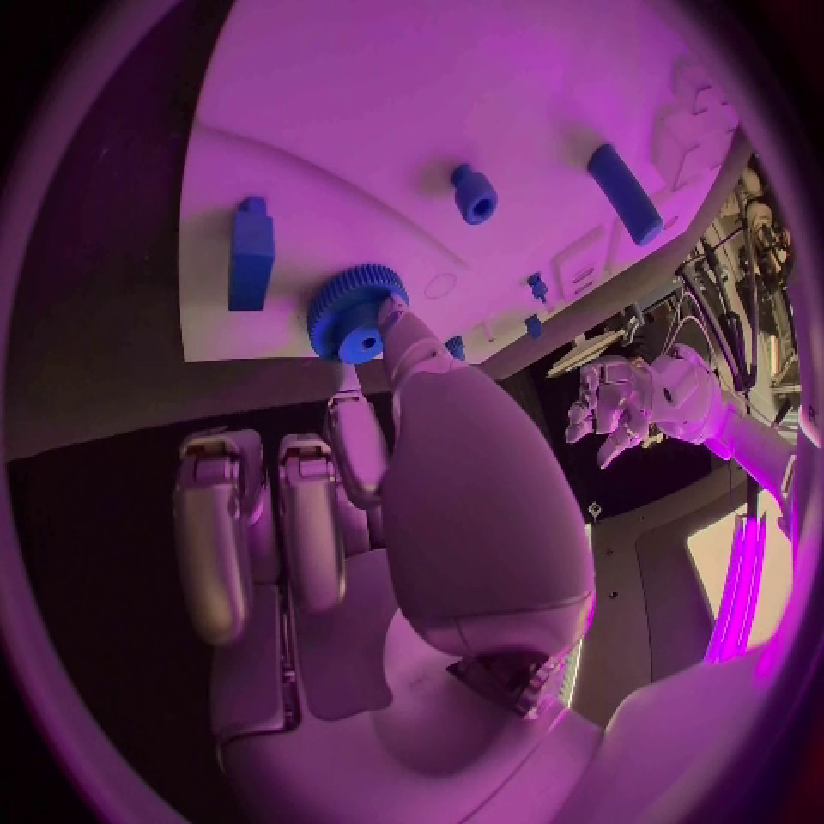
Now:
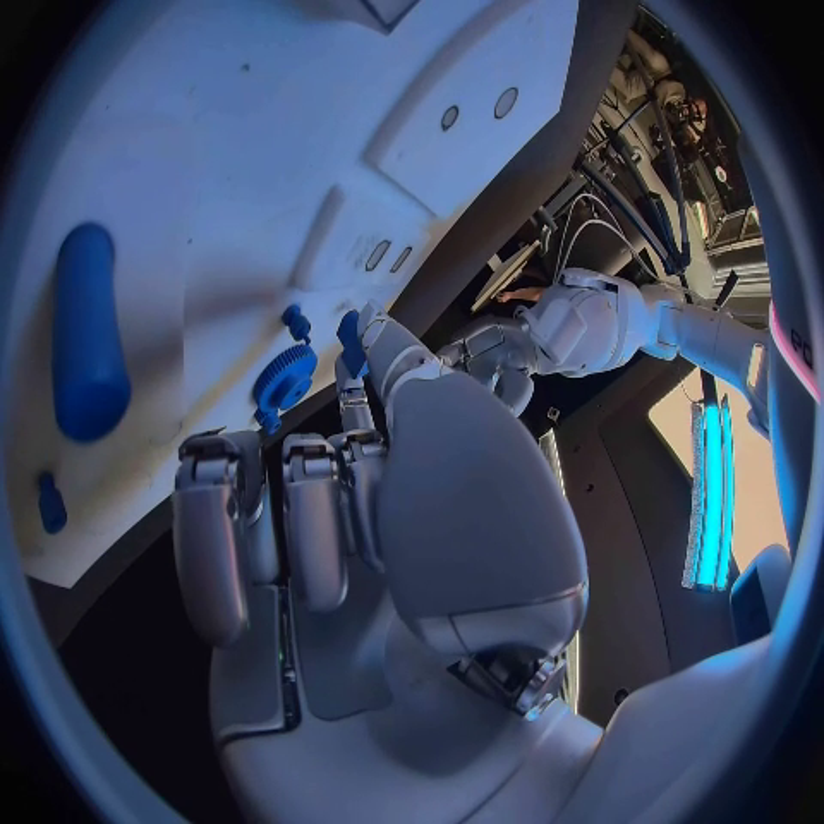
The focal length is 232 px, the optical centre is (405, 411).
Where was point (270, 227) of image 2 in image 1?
[581, 220]
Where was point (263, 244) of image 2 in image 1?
[573, 225]
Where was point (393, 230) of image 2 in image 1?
[596, 265]
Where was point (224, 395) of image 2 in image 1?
[468, 301]
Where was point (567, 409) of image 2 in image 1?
[609, 510]
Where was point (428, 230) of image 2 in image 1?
[599, 277]
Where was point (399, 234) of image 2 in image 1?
[595, 269]
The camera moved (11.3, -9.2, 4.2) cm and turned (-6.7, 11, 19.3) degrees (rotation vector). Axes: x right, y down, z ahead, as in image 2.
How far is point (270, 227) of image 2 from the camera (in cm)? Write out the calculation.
In image 1: (581, 220)
Lens distortion: too large to triangulate
Depth by eye ≈ 7.5 cm
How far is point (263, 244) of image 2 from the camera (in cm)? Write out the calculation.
In image 1: (573, 225)
Lens distortion: too large to triangulate
Depth by eye ≈ 7.9 cm
